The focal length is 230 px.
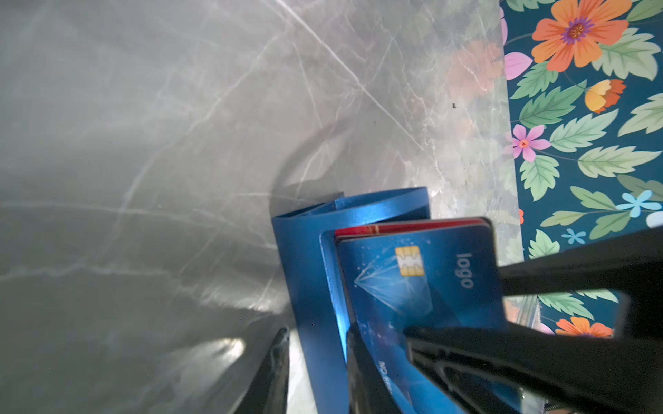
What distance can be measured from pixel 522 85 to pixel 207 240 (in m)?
0.51

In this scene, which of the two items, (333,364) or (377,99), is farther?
(377,99)

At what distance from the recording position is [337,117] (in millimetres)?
117

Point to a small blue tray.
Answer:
[305, 272]

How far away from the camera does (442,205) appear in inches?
7.40

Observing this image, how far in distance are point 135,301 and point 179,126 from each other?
51 millimetres

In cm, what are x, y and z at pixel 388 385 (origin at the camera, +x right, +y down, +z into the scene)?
(2.3, 6.0, 8.3)

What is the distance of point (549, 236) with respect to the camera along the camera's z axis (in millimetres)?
429

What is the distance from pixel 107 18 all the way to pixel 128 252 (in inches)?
2.40

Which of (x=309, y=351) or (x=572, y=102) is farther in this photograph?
(x=572, y=102)

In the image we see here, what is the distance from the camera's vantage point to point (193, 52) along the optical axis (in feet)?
0.25

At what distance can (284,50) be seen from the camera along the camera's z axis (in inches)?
3.84

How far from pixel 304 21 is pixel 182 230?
0.321ft

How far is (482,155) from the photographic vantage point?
253 millimetres

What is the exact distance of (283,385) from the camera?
81mm

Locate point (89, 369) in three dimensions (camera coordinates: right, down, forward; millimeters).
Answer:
(-62, 40, 61)

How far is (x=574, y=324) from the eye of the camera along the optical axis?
1.448ft

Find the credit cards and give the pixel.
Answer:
(413, 283)
